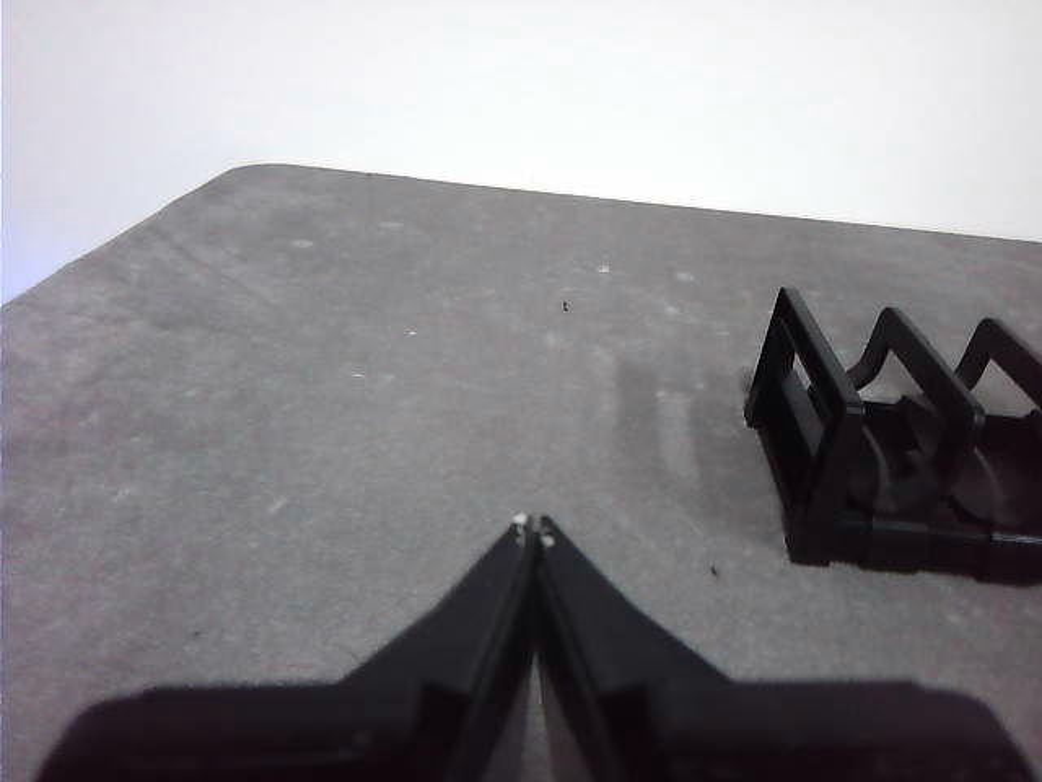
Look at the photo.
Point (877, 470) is 0.026 metres above the table.
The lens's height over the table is 0.217 metres.
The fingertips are 0.125 metres off the table.
